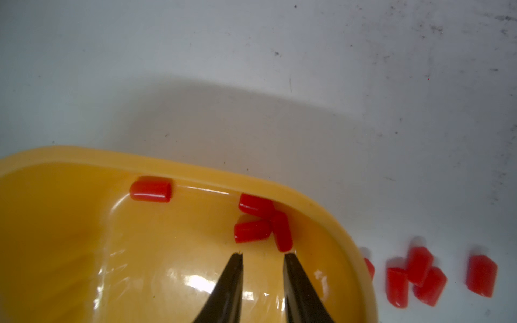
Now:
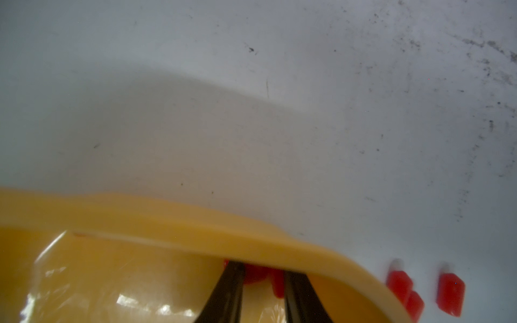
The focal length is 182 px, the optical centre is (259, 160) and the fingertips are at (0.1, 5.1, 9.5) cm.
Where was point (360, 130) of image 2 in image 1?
[378, 115]
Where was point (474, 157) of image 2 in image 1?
[512, 138]
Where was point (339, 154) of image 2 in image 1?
[357, 138]
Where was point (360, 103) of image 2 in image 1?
[377, 90]
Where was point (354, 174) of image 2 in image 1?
[372, 155]
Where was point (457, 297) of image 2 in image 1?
[487, 278]
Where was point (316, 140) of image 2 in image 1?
[334, 126]
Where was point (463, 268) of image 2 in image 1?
[500, 252]
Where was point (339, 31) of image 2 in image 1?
[355, 27]
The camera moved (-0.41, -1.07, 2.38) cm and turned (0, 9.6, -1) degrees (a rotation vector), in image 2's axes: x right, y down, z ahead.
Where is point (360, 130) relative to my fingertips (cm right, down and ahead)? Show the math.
Match in image 1: (378, 115)
Lens distortion: small
Corrected for the turn = (378, 115) rotated by (0, -9.6, 1) degrees = (339, 121)
Parallax in x = 339 - 360 = -21 px
Pixels from centre = 339 - 259 = 80 px
Depth = (focal length × move right - pixels from centre × move ahead) / parallax = (182 × (-0.41) - 80 × 2.38) / (-21) = (-74.62 - 190.4) / (-21) = -265.02 / (-21) = 12.6 cm
Right of the camera ≈ 7.0 cm
Down from the camera ≈ -1.9 cm
Offset = (right, down, depth) - fingertips = (7.0, -1.9, 12.6) - (0.1, 5.1, 9.5) = (6.9, -7.0, 3.1) cm
Is that point where the fingertips would close? no
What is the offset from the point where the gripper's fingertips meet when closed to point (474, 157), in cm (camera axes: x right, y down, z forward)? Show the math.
Match in image 1: (512, 138)
Lens distortion: small
Corrected for the turn = (512, 138) rotated by (0, -9.6, 1) degrees = (439, 145)
Parallax in x = 439 - 474 = -35 px
Pixels from centre = 439 - 259 = 180 px
Depth = (focal length × move right - pixels from centre × move ahead) / parallax = (182 × (-0.41) - 180 × 2.38) / (-35) = (-74.62 - 428.4) / (-35) = -503.02 / (-35) = 14.4 cm
Right of the camera = (x - centre x) × depth / focal length = (474 - 259) × 14.4 / 182 = 17.0 cm
Down from the camera = (y - centre y) × depth / focal length = (157 - 160) × 14.4 / 182 = -0.2 cm
Offset = (right, down, depth) - fingertips = (17.0, -0.2, 14.4) - (0.1, 5.1, 9.5) = (16.9, -5.3, 4.9) cm
Is that point where the fingertips would close? no
